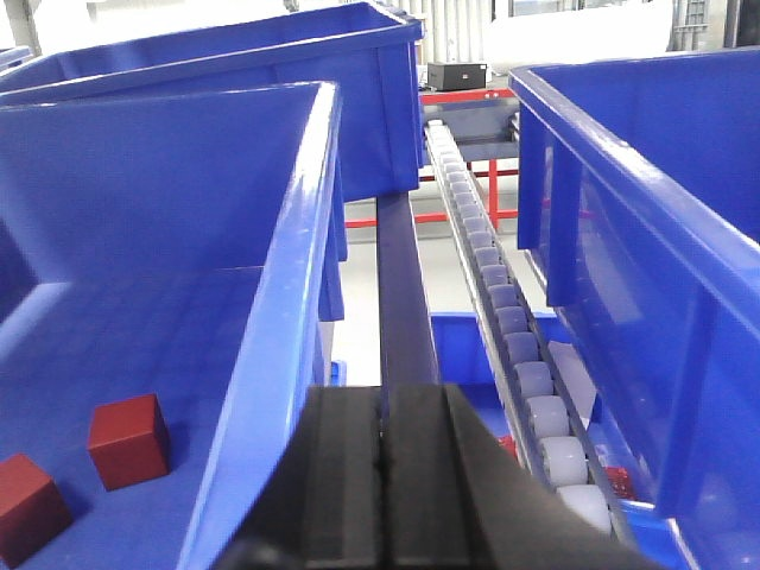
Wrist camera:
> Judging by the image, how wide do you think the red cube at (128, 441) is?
0.042 m
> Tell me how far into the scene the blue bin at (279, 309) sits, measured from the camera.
0.186 m
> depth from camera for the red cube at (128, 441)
0.321 m
